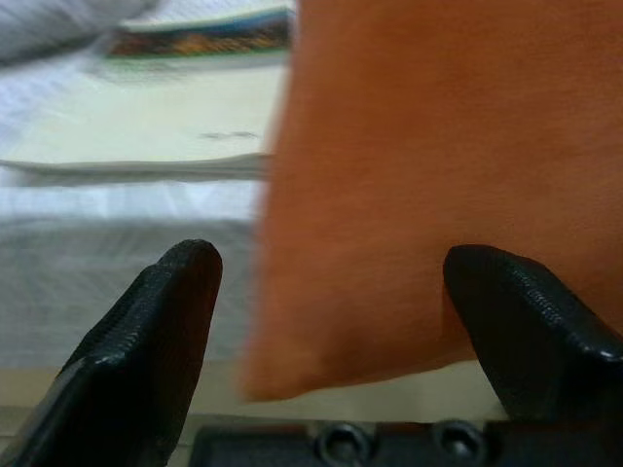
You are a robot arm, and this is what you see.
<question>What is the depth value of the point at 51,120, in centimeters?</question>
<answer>33 cm.</answer>
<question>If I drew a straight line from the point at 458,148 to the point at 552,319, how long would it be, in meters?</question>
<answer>0.06 m.</answer>
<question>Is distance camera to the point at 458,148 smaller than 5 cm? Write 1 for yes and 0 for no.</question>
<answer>0</answer>
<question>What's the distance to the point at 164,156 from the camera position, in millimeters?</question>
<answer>277 mm.</answer>
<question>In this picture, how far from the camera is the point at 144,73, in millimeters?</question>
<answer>381 mm.</answer>
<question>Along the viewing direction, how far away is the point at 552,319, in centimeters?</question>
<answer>6 cm.</answer>
